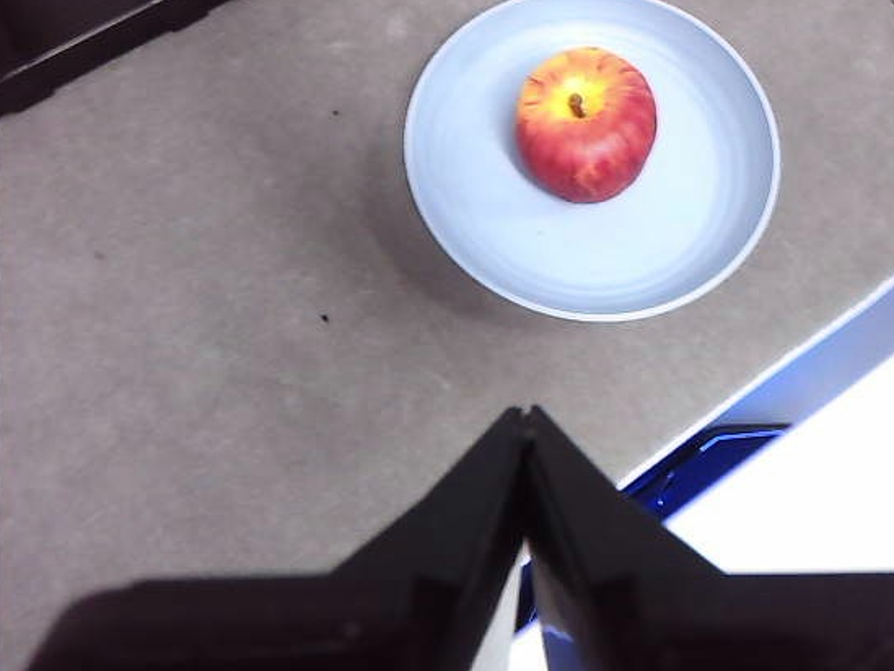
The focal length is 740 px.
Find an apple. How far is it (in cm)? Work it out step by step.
Pixel: (585, 116)
Endpoints: (586, 48), (586, 201)
Span in pixels = 201 − 48 = 153 px
Real span ≈ 8.2 cm
Distance from the camera = focal length × real span ÷ span in pixels = 740 × 8.2 ÷ 153 = 39.7 cm
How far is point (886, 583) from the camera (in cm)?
5.6
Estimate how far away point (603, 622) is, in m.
0.067
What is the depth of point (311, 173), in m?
0.410
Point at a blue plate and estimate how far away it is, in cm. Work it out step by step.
Pixel: (629, 256)
Endpoints: (406, 153), (779, 153)
Span in pixels = 779 − 406 = 373 px
Real span ≈ 20.0 cm
Distance from the camera = focal length × real span ÷ span in pixels = 740 × 20.0 ÷ 373 = 39.7 cm
